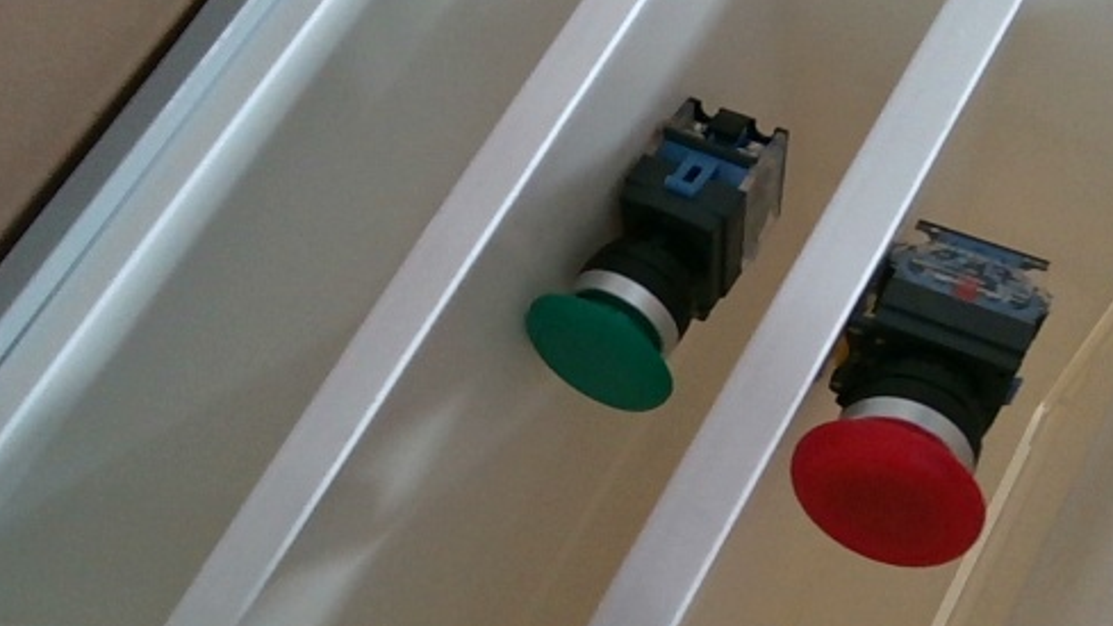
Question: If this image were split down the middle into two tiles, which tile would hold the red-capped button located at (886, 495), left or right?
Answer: Right

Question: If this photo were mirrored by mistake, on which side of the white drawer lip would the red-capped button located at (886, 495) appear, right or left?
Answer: Left

